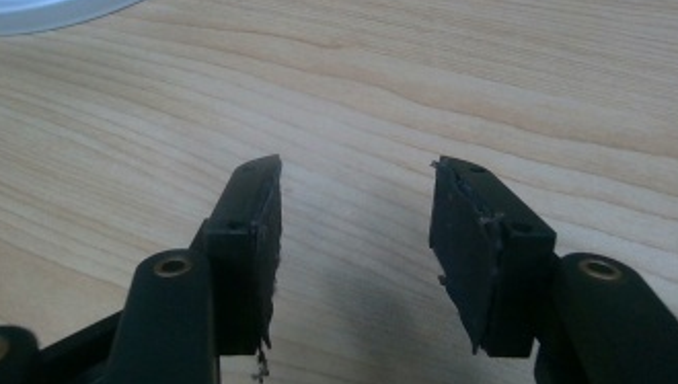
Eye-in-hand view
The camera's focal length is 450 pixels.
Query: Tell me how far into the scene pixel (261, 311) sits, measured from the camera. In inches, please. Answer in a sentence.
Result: Measured from the camera, pixel (261, 311) is 3.1 inches away.
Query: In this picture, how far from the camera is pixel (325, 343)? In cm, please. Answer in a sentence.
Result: In camera coordinates, pixel (325, 343) has a depth of 12.2 centimeters.
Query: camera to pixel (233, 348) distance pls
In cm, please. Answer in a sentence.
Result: Relative to the camera, pixel (233, 348) sits at a depth of 7.9 centimeters.
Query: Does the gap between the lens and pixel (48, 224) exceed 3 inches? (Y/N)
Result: Y
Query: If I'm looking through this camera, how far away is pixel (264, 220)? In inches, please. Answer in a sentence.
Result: From the lens, pixel (264, 220) is about 3.2 inches away.
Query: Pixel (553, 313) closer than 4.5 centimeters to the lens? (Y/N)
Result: N
